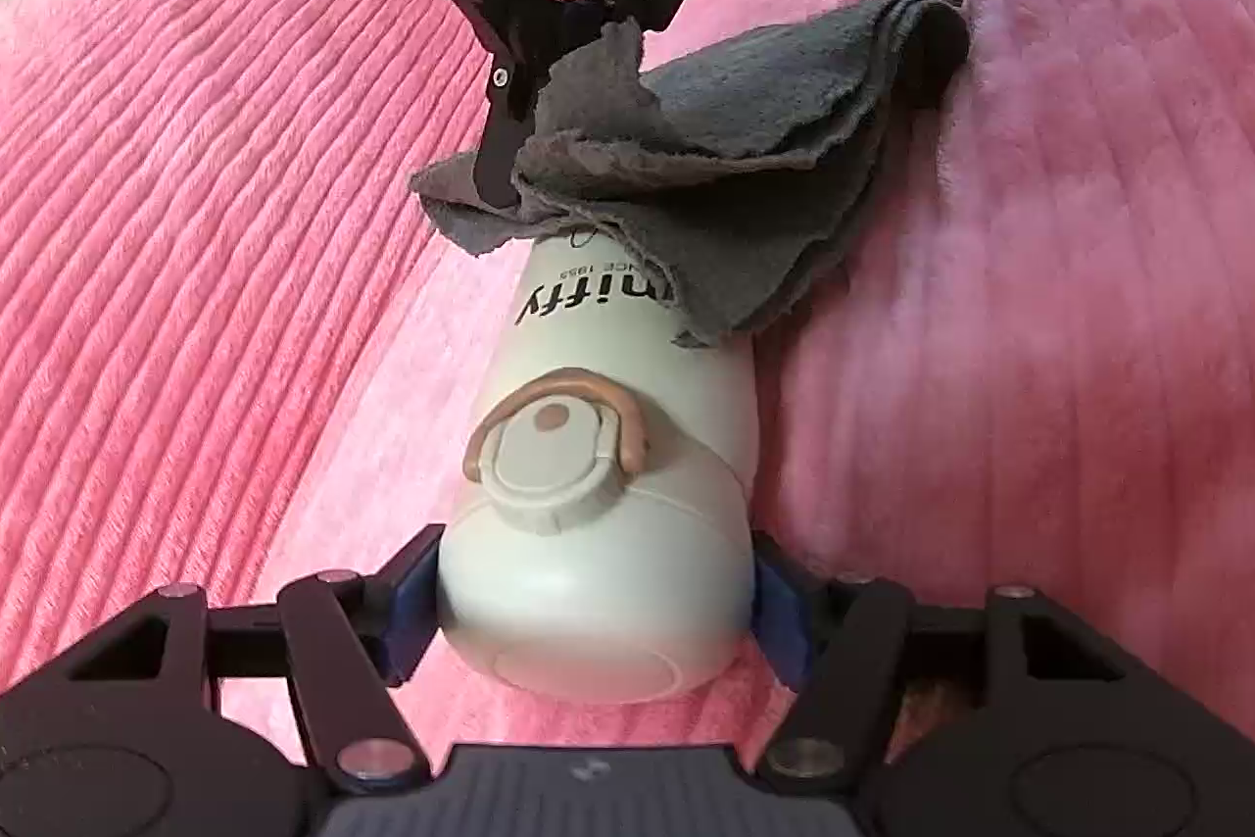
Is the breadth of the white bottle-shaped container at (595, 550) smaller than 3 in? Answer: yep
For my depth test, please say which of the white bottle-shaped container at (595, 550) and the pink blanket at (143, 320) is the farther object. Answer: the pink blanket
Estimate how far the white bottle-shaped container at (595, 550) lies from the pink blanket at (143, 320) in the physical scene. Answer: about 15.4 in
